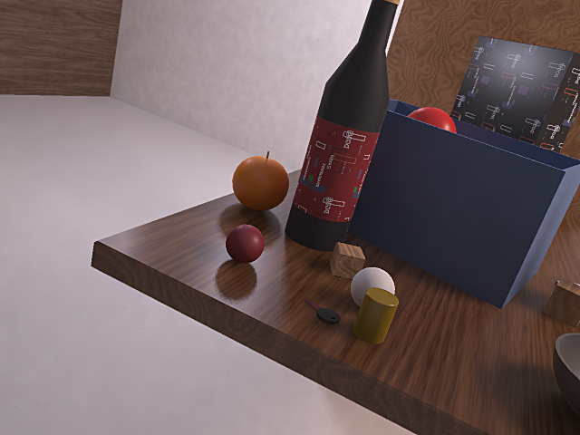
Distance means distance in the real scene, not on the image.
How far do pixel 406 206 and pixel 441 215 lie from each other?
4.6 cm

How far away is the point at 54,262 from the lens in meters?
1.550

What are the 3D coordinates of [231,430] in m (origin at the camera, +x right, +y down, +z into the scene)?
(-0.129, 0.468, 1.112)

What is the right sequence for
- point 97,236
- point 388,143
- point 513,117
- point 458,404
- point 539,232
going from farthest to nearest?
point 97,236 > point 513,117 > point 388,143 > point 539,232 > point 458,404

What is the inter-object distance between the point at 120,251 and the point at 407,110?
535 mm

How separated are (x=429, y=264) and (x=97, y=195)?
1.776 m

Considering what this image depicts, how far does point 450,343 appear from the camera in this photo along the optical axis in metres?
0.480

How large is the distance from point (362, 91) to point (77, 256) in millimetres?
1338

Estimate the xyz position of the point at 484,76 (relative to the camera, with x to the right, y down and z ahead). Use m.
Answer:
(0.317, -0.230, 0.823)

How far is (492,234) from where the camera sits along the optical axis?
579 mm

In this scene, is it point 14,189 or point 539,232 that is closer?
point 539,232

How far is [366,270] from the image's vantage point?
0.487 metres

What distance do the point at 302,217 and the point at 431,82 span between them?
76.7 centimetres

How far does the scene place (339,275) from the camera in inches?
21.59

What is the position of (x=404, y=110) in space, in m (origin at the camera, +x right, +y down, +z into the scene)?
(0.188, -0.176, 0.826)

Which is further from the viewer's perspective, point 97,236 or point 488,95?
point 97,236

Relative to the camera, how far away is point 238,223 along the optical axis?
0.618 meters

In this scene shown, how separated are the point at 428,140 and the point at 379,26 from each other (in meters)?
0.150

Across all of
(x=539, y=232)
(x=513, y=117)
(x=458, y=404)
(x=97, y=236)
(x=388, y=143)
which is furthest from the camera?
(x=97, y=236)

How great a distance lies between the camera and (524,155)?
72.8cm

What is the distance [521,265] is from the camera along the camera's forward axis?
56.4 cm

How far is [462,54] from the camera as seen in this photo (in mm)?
1172
